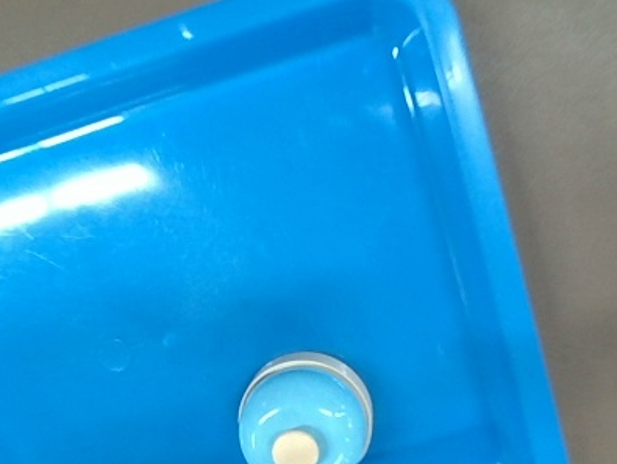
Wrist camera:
less depth (the cream button @ (300, 439) vs the spot at (161, 153)):
The cream button @ (300, 439)
the spot at (28, 460) camera range:
31 cm
distance between the spot at (389, 107) and the cream button @ (300, 439):
15 cm
the spot at (10, 422) distance to camera:
31 cm
viewer distance to the spot at (97, 392):
30 cm
the spot at (455, 452) z distance from camera:
29 cm
depth to the spot at (389, 107):
27 cm
